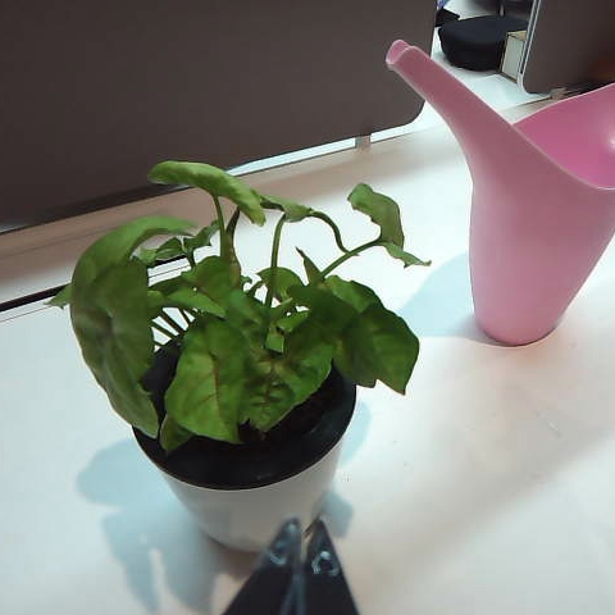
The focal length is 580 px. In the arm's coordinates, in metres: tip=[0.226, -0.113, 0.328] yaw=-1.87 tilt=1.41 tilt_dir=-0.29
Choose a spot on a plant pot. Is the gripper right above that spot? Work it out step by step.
Plant pot: pixel (240, 490)
Going straight down, the gripper lands: below the image
Gap right in the image ≈ -0.058 m
Gap up in the image ≈ 0.130 m
Image right, in the arm's axes = (cos(yaw), sin(yaw)) = (cos(-1.87), sin(-1.87)) = (-0.295, -0.956)
Image up, in the arm's axes = (-sin(yaw), cos(yaw)) = (0.956, -0.295)
Move = gap right × image right + gap up × image up = -0.058 × (-0.295, -0.956) + 0.130 × (0.956, -0.295) = (0.141, 0.017) m
Goal = tip + move = (0.226, -0.113) + (0.141, 0.017) = (0.367, -0.096) m
Distance to move = √(0.141² + 0.017²) = 0.142 m
Lined up (within 0.02 m)? 0.142 ≥ 0.02, so no
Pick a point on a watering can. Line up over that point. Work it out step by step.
Watering can: pixel (559, 173)
Going straight down, the gripper lands: below the image
Gap right in the image ≈ 0.141 m
Gap up in the image ≈ 0.330 m
Image right, in the arm's axes = (cos(yaw), sin(yaw)) = (cos(-1.87), sin(-1.87)) = (-0.295, -0.956)
Image up, in the arm's axes = (-sin(yaw), cos(yaw)) = (0.956, -0.295)
Move = gap right × image right + gap up × image up = 0.141 × (-0.295, -0.956) + 0.330 × (0.956, -0.295) = (0.274, -0.232) m
Goal = tip + move = (0.226, -0.113) + (0.274, -0.232) = (0.500, -0.345) m
Distance to move = √(0.274² + (-0.232)²) = 0.359 m
Lined up before the move (within 0.02 m)? 0.359 ≥ 0.02, so no
